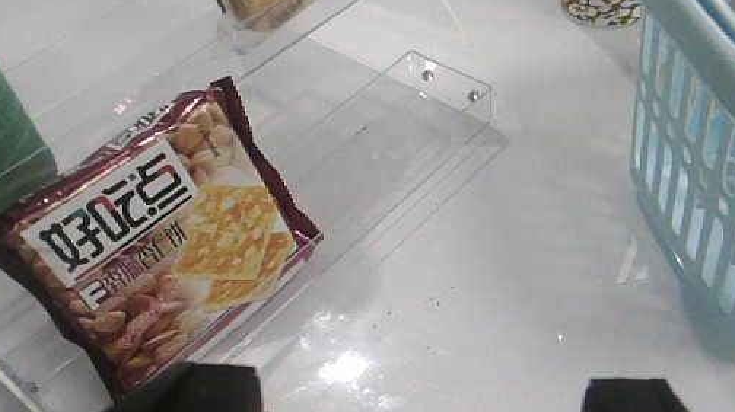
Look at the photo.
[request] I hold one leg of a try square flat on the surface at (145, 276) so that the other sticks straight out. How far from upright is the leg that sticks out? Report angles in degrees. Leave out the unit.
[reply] 72
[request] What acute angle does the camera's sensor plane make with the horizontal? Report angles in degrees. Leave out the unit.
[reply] 44
